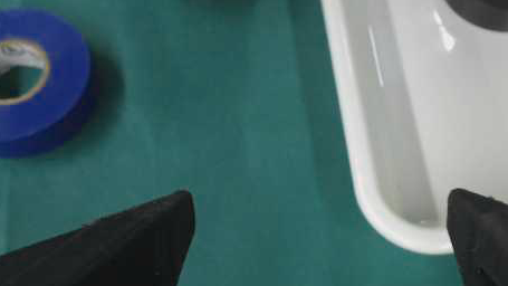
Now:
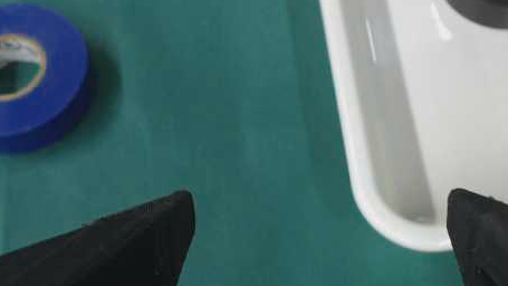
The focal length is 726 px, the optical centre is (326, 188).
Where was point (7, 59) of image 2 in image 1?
[10, 64]
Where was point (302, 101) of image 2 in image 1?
[303, 103]
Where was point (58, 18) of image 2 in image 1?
[61, 22]
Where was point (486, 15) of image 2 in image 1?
[487, 17]
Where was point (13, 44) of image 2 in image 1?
[17, 48]
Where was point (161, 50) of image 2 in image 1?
[163, 54]
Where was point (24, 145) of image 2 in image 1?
[27, 148]
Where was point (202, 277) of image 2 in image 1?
[204, 279]
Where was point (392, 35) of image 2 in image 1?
[393, 38]
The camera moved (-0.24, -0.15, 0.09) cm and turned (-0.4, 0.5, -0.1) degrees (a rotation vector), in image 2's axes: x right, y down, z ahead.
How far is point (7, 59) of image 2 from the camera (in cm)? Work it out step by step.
Match in image 1: (10, 64)
Lens distortion: small
Corrected for the turn = (10, 64) rotated by (0.4, -0.5, 0.1) degrees = (2, 58)
Disparity in x = 2 - 7 = -5 px, too small to triangulate
Depth ≈ 34.8 cm
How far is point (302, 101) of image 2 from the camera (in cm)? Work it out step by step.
Match in image 1: (303, 103)
Lens distortion: small
Corrected for the turn = (303, 103) rotated by (0.4, -0.5, 0.1) degrees = (297, 98)
Disparity in x = 297 - 302 = -5 px, too small to triangulate
Depth ≈ 35.5 cm
